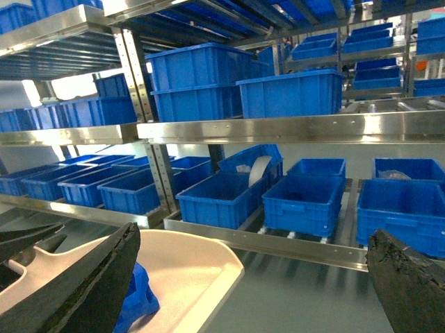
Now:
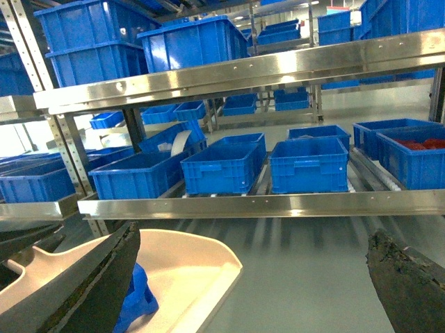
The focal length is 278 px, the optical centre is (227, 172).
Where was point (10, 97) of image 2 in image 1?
[118, 126]
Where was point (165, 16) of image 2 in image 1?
[253, 39]
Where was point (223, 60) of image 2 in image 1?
[323, 111]
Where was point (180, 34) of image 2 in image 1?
[280, 84]
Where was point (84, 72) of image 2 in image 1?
[182, 109]
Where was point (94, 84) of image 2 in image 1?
[190, 123]
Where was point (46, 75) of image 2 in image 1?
[147, 105]
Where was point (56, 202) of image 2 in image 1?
[146, 217]
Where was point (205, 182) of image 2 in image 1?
[285, 220]
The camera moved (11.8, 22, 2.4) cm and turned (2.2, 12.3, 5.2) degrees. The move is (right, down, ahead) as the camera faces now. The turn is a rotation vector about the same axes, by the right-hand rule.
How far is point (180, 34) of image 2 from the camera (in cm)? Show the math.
Same point in image 1: (280, 84)
Lens distortion: small
Corrected for the turn = (280, 84) rotated by (-2.2, -12.3, -5.2) degrees = (212, 95)
Parallax in y = 95 - 34 = 61 px
Pixels from centre = 95 - 172 = -77 px
Depth = (focal length * move down - pixels from centre * move ahead) / parallax = (278 * 22 - (-77) * 2.4) / 61 = (6116 - (-184.8)) / 61 = 6300.8 / 61 = 103.3 cm
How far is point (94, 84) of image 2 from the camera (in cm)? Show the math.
Same point in image 1: (190, 123)
Lens distortion: small
Corrected for the turn = (190, 123) rotated by (-2.2, -12.3, -5.2) degrees = (123, 138)
Parallax in y = 138 - 84 = 54 px
Pixels from centre = 138 - 172 = -34 px
Depth = (focal length * move down - pixels from centre * move ahead) / parallax = (278 * 22 - (-34) * 2.4) / 54 = (6116 - (-81.6)) / 54 = 6197.6 / 54 = 114.8 cm
